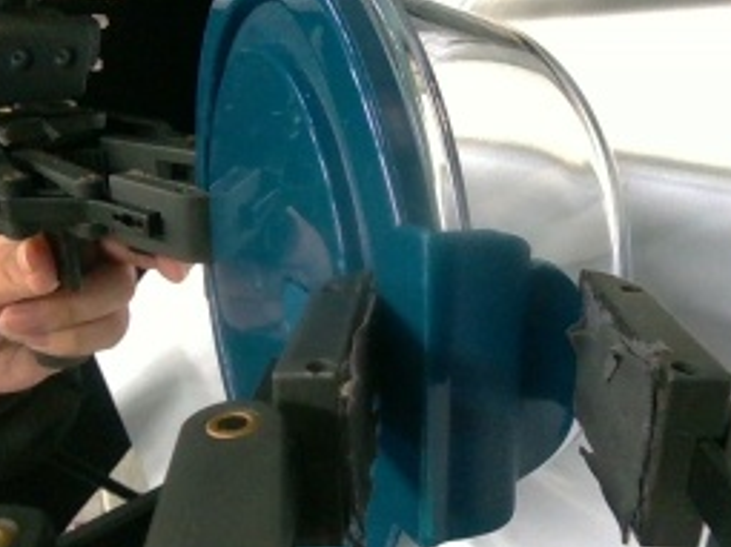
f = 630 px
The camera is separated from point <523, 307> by 0.090 m.
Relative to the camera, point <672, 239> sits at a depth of 0.223 m.
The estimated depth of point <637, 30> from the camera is 0.278 m.
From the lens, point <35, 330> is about 0.266 m away.
